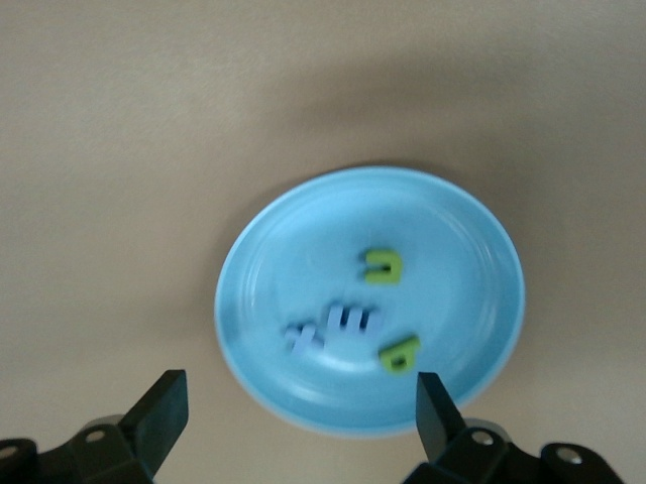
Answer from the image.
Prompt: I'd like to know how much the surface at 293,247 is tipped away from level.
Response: 8°

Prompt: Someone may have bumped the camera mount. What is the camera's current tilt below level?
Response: 69°

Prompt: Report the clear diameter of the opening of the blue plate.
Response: 19.3 centimeters

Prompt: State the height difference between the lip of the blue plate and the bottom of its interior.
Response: 2.4 centimeters

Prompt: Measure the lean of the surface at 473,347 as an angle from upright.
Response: 51°

